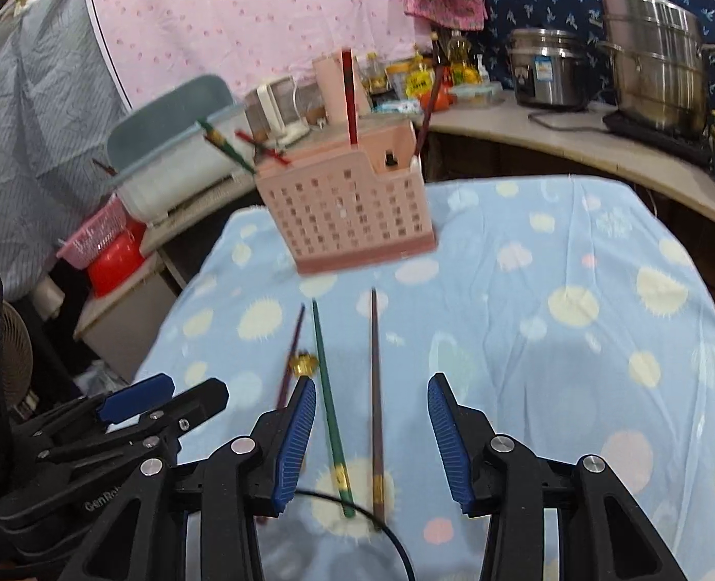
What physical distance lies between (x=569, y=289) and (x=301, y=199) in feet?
0.968

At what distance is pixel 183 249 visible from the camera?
0.705 meters

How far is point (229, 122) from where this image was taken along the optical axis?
66.8 centimetres

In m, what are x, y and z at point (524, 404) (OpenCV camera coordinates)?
(0.121, 0.082, 0.199)

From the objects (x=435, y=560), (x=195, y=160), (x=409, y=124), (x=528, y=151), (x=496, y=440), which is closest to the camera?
(x=496, y=440)

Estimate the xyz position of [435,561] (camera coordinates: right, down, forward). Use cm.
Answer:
(4.6, 16.4, 13.7)

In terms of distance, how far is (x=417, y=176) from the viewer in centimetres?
31.6

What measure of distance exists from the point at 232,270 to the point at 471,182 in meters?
0.397

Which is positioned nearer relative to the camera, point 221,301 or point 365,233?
point 365,233

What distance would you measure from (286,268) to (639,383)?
430 mm

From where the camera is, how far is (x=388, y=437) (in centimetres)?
21.7

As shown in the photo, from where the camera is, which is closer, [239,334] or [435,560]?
[435,560]

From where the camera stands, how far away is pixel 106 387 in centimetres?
73.2

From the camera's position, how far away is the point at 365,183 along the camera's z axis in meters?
0.322

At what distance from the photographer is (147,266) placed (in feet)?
2.380

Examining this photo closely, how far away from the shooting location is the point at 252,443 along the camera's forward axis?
0.253ft

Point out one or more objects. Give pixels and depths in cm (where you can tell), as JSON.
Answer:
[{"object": "green chopstick", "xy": [330, 417], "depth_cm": 24.1}, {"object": "black cable", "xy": [386, 530]}]

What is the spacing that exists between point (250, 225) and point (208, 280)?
0.136m
